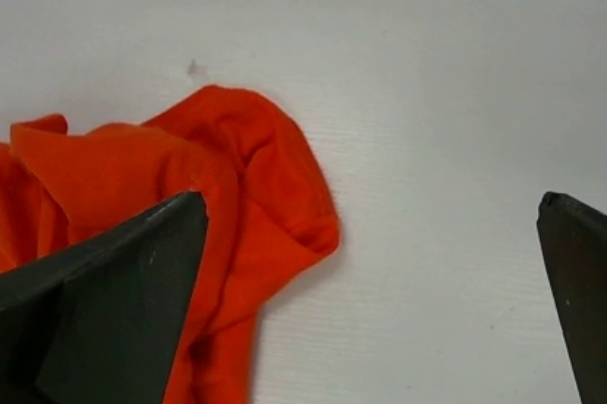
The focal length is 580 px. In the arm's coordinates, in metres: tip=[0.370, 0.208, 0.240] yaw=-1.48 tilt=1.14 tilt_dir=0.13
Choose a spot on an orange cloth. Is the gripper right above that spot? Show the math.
Orange cloth: at (283, 202)
Spot straight below the gripper: (404, 257)
Error right in the picture ≈ -0.077 m
Error up in the picture ≈ 0.035 m
Picture right, in the arm's axes = (cos(yaw), sin(yaw)) = (cos(-1.48), sin(-1.48)) = (0.091, -0.996)
Picture up, in the arm's axes = (-sin(yaw), cos(yaw)) = (0.996, 0.091)
Move = error right × picture right + error up × picture up = -0.077 × (0.091, -0.996) + 0.035 × (0.996, 0.091) = (0.028, 0.080) m
Goal = tip + move = (0.370, 0.208) + (0.028, 0.080) = (0.398, 0.288) m
Distance to move = √(0.028² + 0.080²) = 0.085 m
Lined up (within 0.02 m)? 0.085 ≥ 0.02, so no
